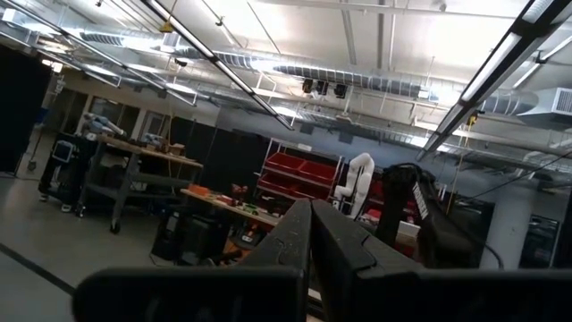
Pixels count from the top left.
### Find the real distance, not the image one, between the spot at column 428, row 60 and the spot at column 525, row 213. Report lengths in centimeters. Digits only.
295.2

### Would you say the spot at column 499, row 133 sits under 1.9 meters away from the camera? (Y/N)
N

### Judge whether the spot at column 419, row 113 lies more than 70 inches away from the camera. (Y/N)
Y

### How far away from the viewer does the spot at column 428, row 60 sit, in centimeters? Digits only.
324.9

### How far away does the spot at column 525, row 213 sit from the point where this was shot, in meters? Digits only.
4.309

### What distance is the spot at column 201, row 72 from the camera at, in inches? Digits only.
194.6

